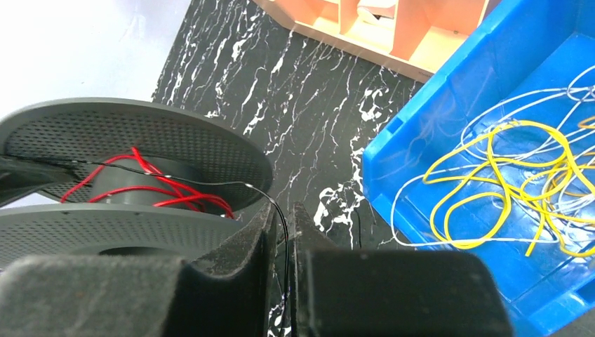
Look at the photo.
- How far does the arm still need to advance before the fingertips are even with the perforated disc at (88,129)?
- 56mm.
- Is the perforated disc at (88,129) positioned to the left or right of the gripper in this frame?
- Left.
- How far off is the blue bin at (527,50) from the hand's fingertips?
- 240mm.
